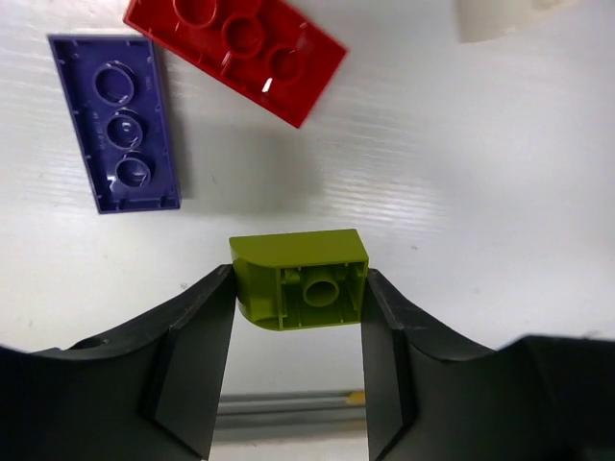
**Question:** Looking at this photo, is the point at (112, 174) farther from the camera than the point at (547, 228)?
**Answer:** No.

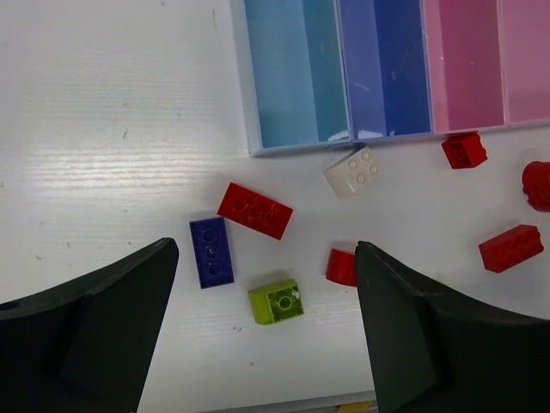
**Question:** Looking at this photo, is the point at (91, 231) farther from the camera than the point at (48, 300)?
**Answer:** Yes.

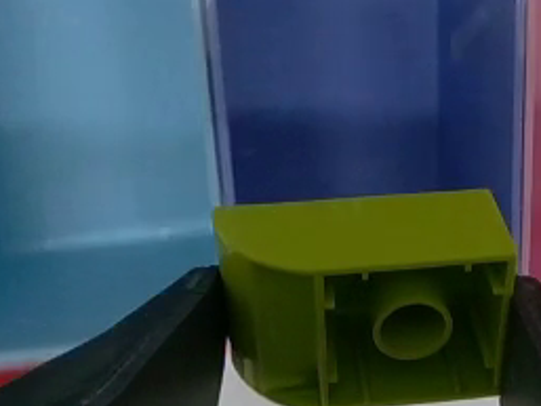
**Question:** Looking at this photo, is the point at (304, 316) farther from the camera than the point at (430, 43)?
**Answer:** No.

